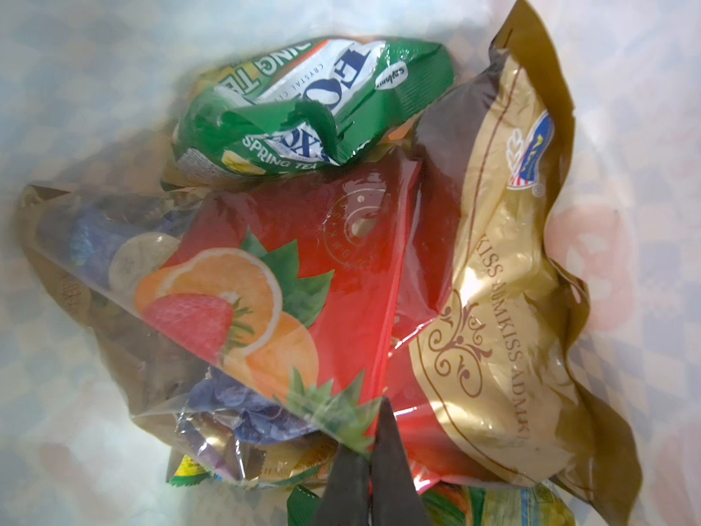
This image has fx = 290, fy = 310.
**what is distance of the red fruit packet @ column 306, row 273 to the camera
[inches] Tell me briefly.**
I'd say 4.2 inches.

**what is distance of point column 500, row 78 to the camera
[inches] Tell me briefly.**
I'd say 3.5 inches.

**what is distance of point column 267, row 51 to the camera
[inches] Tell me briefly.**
I'd say 5.0 inches.

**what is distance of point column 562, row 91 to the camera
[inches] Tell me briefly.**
I'd say 3.4 inches.

